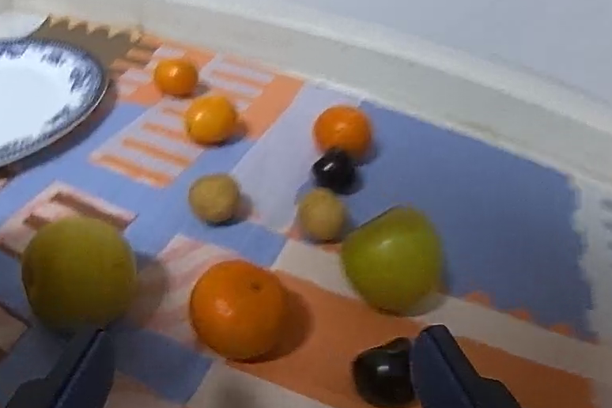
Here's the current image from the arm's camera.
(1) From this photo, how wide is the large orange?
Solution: 3.7 cm
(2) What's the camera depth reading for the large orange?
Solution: 18.0 cm
